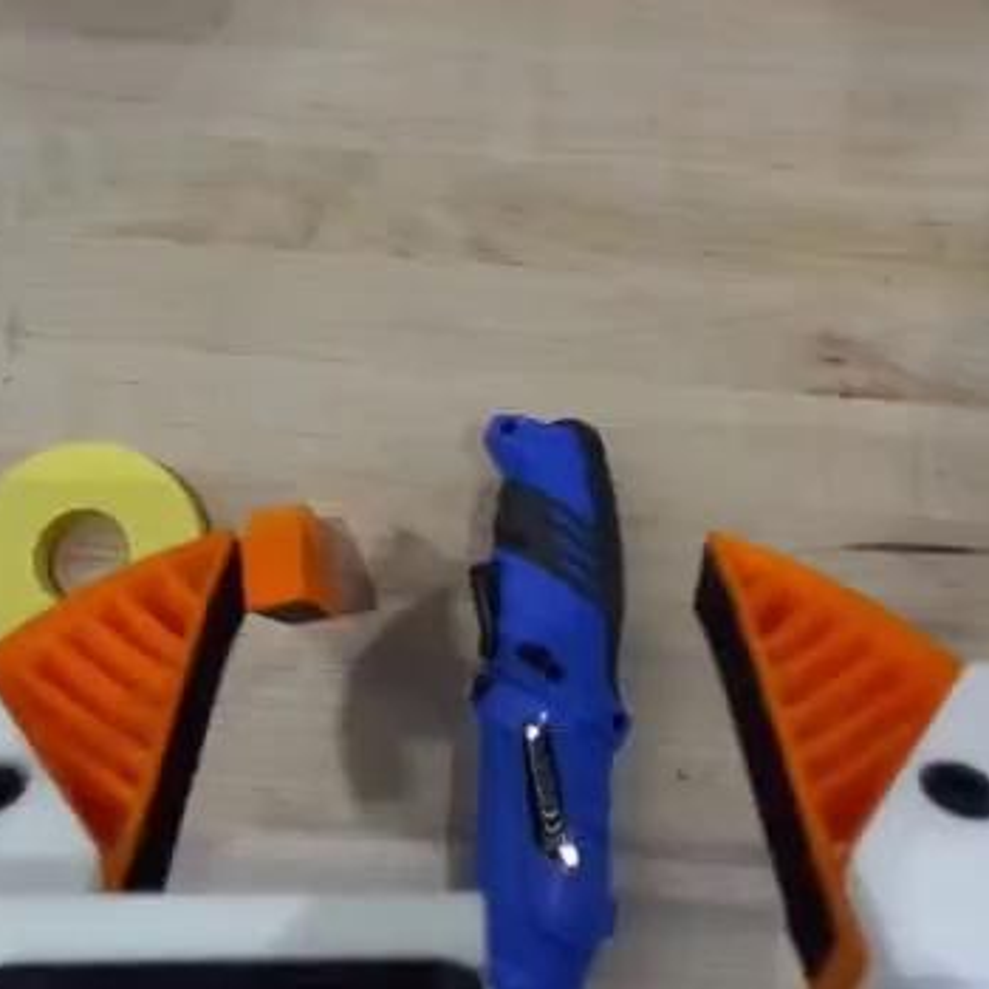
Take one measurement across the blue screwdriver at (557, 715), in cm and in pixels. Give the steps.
Physical size ≈ 5.3 cm
Edges: (473, 717), (626, 714)
Size in the image = sqrt((626 - 473)^2 + (717 - 714)^2) = 153 px
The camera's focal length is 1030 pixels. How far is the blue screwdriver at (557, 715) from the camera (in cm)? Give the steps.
Depth = focal length * physical size / size in the image = 1030 * 5.3 / 153 = 35.7 cm
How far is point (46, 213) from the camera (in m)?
0.43
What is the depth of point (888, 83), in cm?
43.4
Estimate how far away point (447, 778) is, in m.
0.39
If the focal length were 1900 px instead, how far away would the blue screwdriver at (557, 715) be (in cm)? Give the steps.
Depth = focal length * physical size / size in the image = 1900 * 5.3 / 153 = 65.8 cm
